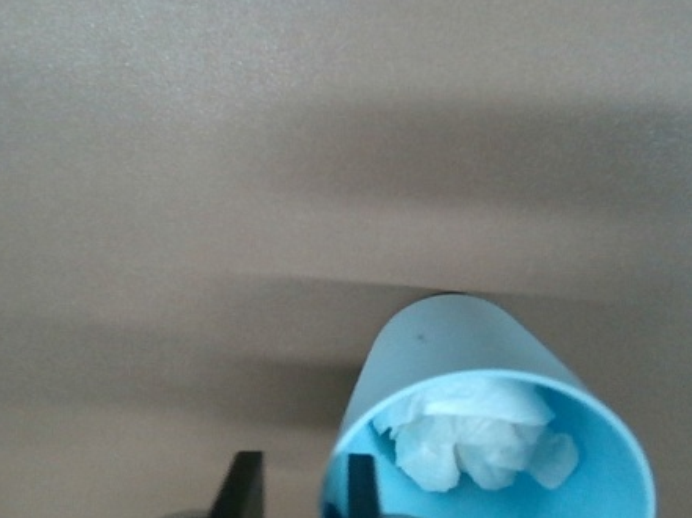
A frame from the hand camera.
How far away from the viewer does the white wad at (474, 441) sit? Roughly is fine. roughly 18 cm
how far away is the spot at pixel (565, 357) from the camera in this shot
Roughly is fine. roughly 21 cm
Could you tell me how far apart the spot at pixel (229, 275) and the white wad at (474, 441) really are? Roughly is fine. roughly 10 cm
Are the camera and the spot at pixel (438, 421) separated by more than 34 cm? no
